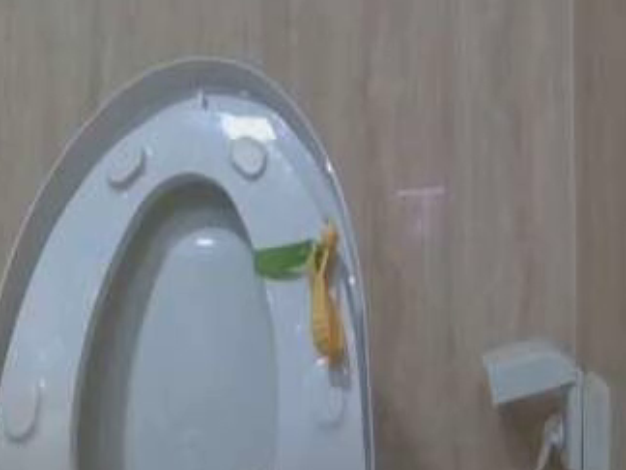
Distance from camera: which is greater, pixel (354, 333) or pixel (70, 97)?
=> Pixel (70, 97)
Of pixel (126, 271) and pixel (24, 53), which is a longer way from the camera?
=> Pixel (24, 53)
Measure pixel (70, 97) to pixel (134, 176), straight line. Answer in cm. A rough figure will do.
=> 38 cm
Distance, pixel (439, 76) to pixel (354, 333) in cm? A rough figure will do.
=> 45 cm
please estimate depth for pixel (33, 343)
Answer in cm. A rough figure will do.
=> 65 cm
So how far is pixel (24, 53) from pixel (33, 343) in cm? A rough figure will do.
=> 49 cm
